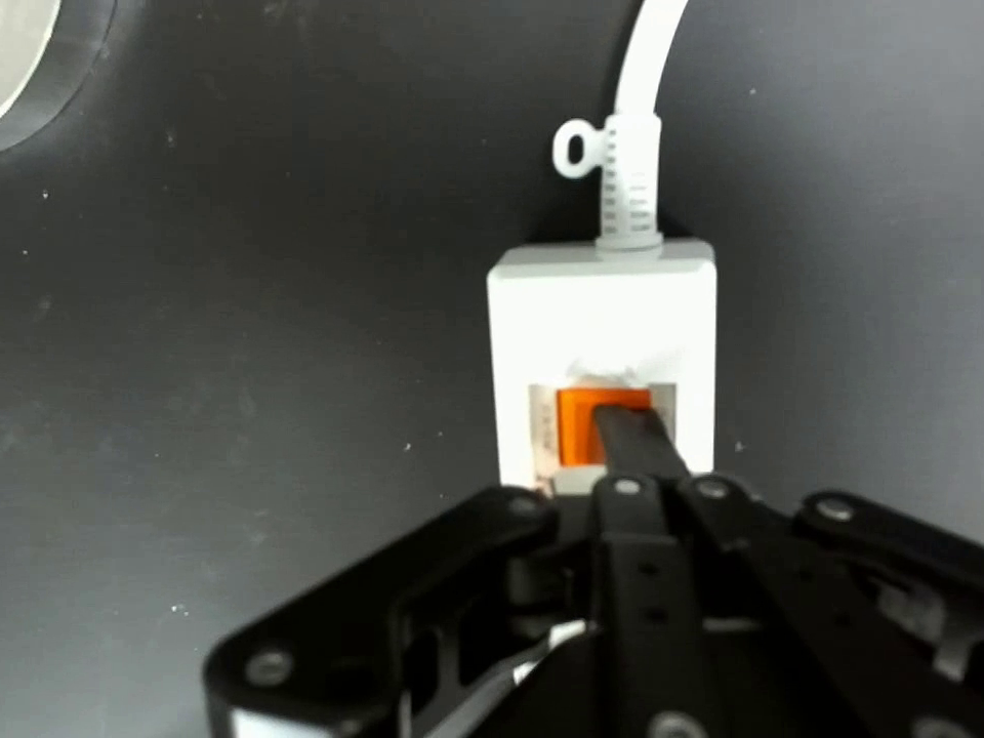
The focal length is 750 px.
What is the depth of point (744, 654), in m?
0.091
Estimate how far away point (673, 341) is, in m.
0.166
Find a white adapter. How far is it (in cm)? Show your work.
Pixel: (600, 316)
Endpoints: (493, 370), (714, 355)
Span in pixels = √((714 − 493)² + (370 − 355)²) = 222 px
Physical span ≈ 4.9 cm
Depth = focal length × physical span ÷ span in pixels = 750 × 4.9 ÷ 222 = 16.6 cm
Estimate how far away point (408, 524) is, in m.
0.234
